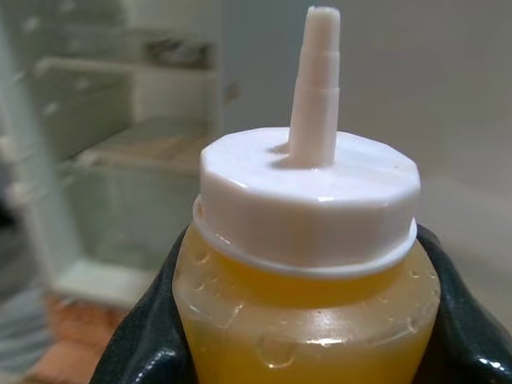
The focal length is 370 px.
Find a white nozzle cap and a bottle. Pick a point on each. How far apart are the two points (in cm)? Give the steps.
White nozzle cap: at (273, 194), depth ≈ 5.4 cm
Bottle: at (306, 285), depth ≈ 5.6 cm
Gap across the image ≈ 1.4 cm
Depth gap = 5.6 - 5.4 = 0.2 cm
Straight-line distance = √(gap across the image² + depth gap²) = √(1.4² + 0.2²) = 1.4 cm
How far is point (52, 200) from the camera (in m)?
0.685
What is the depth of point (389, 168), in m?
0.065
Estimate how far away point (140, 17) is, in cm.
79.7
